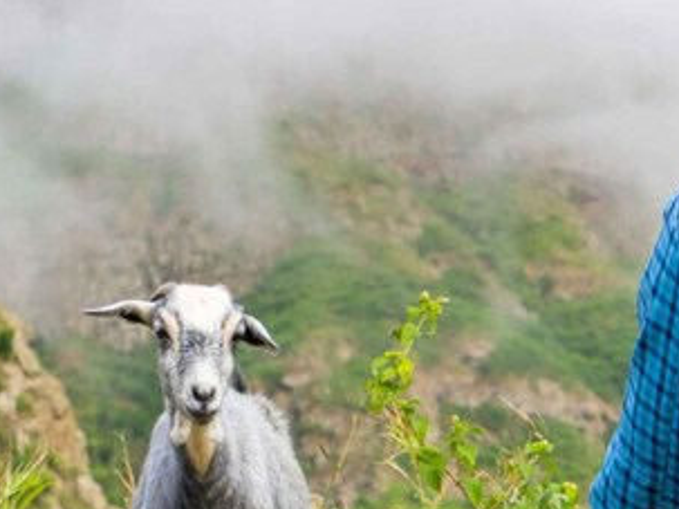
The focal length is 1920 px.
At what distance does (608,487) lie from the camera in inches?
105

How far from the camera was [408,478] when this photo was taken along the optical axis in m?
6.12

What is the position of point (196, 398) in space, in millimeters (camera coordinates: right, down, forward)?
(-486, 491, 6652)

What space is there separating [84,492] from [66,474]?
63 centimetres

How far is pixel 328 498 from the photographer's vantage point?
724 centimetres

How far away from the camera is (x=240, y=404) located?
765cm

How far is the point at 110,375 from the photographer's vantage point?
8087 cm

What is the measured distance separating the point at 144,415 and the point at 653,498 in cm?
6353

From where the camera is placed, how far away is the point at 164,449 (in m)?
7.30

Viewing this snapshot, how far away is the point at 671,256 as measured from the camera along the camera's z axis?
253cm

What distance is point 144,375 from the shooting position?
76.6 m

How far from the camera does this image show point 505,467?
5.90 metres

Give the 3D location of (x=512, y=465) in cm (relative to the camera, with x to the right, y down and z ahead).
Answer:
(52, 64, 580)

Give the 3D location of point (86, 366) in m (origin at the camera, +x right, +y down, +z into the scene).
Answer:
(-10.32, 4.64, 80.77)
